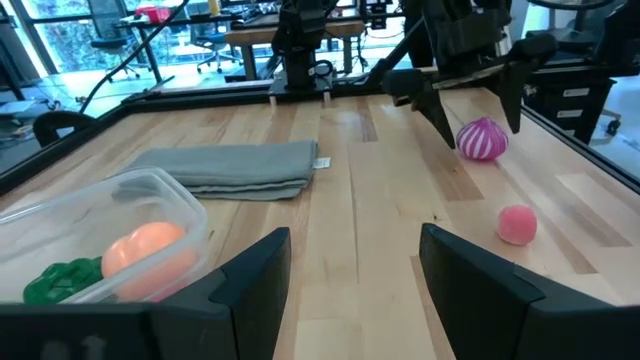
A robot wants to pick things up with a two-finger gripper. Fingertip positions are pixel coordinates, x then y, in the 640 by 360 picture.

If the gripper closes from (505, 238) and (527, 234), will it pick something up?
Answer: No

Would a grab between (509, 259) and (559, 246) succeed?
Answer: No

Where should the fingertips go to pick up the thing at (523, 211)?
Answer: [[481, 224], [548, 243]]

